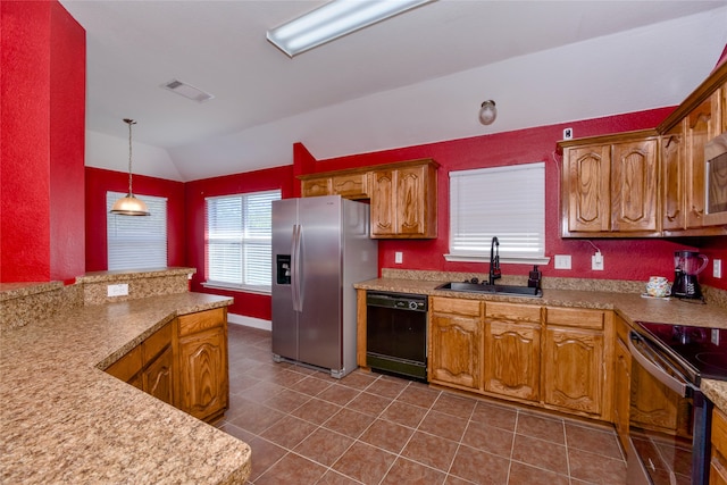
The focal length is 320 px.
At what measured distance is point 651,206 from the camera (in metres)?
2.31

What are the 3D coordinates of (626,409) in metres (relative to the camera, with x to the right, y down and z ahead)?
(1.44, 0.92, 1.78)

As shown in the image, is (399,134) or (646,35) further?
(399,134)

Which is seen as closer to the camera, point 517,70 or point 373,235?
point 517,70

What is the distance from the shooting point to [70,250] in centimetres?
204

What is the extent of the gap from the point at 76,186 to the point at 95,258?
127 inches

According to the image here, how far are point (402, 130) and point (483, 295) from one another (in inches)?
76.1

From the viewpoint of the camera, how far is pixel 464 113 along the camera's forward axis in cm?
310

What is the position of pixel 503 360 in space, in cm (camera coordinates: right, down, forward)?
(112, 94, 257)

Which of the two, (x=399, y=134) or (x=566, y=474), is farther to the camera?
(x=399, y=134)

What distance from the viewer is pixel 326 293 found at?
3.21 m

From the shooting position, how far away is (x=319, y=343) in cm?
326

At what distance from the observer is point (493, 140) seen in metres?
3.20

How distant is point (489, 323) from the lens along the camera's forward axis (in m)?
2.62

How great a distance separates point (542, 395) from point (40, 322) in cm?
320

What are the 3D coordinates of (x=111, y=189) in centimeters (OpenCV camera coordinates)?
(-371, -79, 477)

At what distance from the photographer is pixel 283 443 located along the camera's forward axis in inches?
84.5

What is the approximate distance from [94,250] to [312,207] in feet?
11.8

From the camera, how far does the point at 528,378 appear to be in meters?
2.49

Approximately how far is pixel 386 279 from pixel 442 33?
90.7 inches

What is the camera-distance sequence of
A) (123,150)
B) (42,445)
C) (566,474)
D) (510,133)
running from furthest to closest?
(123,150) → (510,133) → (566,474) → (42,445)

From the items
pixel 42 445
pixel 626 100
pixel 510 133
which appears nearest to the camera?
pixel 42 445

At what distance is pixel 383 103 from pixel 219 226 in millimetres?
3513
